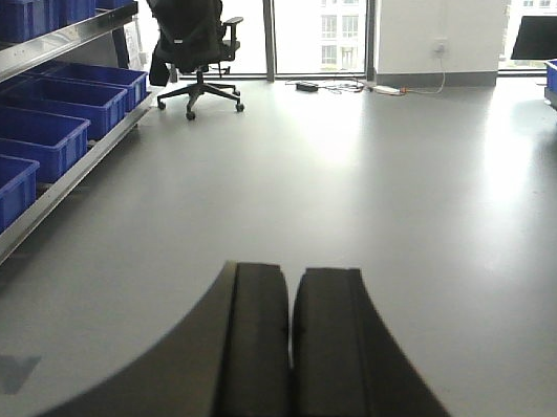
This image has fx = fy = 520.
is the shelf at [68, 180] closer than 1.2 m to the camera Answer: No.
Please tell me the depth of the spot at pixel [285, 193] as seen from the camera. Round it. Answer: 2.4 m.
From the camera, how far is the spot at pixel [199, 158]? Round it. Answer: 2.8 m.
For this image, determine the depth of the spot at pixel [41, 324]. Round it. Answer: 1.6 m.
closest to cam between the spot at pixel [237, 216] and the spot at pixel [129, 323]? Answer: The spot at pixel [129, 323].
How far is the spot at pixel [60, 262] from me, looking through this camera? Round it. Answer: 1.9 m.
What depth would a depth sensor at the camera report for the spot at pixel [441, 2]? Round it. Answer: 3.7 m.
